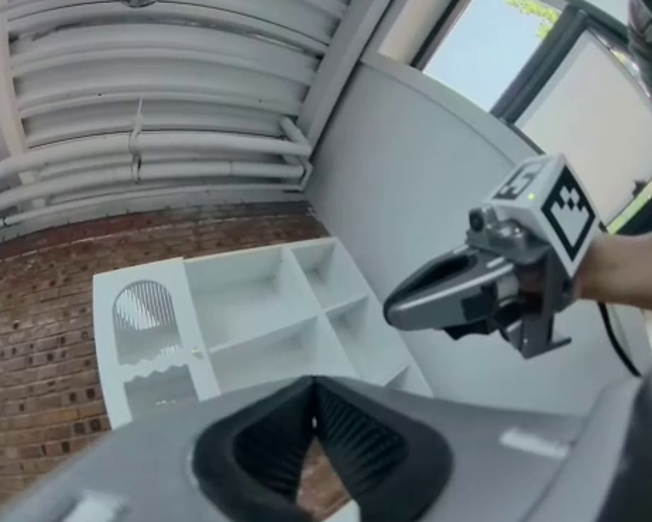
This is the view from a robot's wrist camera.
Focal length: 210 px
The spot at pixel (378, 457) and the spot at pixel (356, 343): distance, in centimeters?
105.6 cm

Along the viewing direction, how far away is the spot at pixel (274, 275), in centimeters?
101.4 cm

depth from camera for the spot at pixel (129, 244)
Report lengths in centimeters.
86.3 cm

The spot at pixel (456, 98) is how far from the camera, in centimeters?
79.5 cm

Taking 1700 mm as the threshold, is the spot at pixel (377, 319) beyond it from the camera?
no

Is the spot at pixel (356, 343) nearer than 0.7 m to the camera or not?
no

